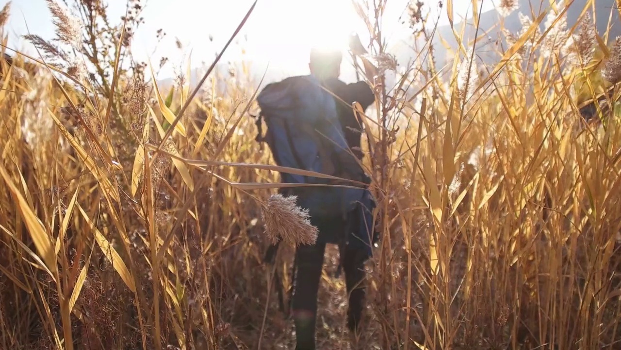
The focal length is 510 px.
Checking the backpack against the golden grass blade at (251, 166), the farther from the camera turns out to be the backpack.
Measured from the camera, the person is 229 centimeters away.
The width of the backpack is 32 centimeters.
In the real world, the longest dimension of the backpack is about 64 centimeters.
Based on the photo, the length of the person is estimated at 142 centimeters.
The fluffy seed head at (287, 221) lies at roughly 114 centimeters from the camera.
